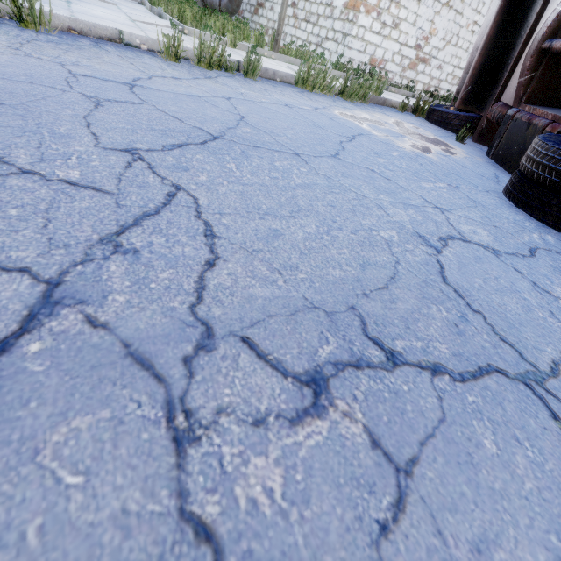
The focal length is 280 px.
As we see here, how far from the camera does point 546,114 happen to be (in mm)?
3541

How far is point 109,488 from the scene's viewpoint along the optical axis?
1.68ft

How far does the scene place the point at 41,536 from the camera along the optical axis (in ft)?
1.48

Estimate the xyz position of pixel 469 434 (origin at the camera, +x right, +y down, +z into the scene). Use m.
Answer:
(0.53, 0.43, 0.78)

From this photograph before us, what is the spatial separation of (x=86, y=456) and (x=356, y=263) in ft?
3.61

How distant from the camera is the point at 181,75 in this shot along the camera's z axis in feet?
10.1

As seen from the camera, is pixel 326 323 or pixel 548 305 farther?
pixel 548 305

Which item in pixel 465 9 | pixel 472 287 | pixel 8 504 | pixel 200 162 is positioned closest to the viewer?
pixel 8 504

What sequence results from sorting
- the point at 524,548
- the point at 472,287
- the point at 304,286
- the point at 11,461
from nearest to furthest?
the point at 11,461, the point at 524,548, the point at 304,286, the point at 472,287

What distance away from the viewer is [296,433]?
667mm

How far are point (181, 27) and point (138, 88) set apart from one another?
5328mm

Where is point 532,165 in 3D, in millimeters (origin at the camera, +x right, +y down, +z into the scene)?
(2322, -1062, 2584)

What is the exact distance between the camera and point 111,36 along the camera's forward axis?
135 inches

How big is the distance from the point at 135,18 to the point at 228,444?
8011 mm

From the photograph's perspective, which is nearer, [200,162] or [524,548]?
[524,548]

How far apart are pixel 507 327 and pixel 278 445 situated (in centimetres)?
115

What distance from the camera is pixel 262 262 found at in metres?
1.10

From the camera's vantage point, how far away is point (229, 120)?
235cm

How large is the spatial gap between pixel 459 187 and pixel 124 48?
4115mm

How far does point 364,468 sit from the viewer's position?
65 centimetres

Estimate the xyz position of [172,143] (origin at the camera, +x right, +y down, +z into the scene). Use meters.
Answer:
(-0.66, -0.83, 1.71)

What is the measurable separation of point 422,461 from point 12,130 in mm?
2100

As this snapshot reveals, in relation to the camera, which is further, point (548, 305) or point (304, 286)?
point (548, 305)
